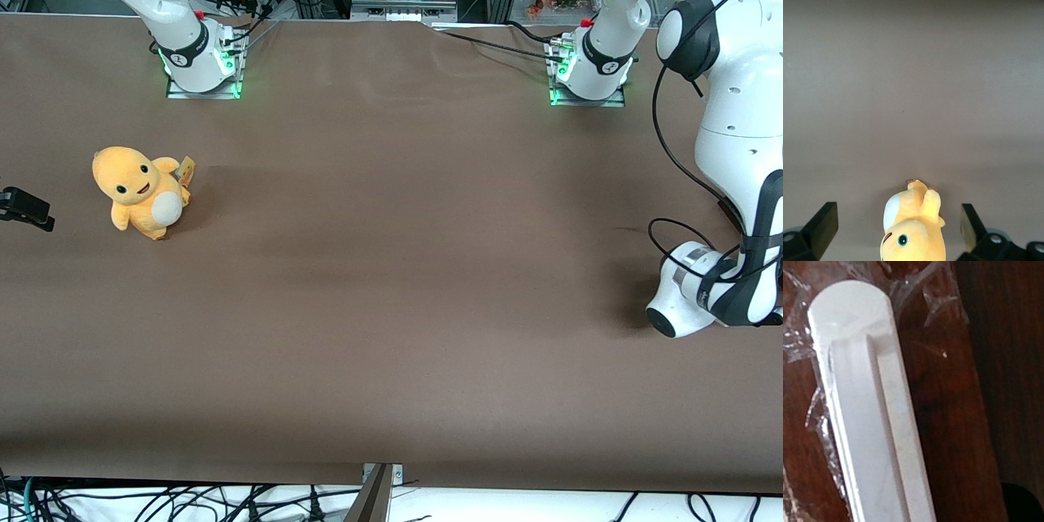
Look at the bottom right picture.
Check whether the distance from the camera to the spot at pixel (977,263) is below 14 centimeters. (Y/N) N
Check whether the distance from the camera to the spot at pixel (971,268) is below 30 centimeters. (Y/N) Y
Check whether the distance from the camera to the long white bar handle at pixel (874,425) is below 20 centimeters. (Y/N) Y
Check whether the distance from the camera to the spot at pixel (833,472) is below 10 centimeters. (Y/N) N
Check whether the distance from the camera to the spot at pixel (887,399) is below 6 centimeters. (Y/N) N
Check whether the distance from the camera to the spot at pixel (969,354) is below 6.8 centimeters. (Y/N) N
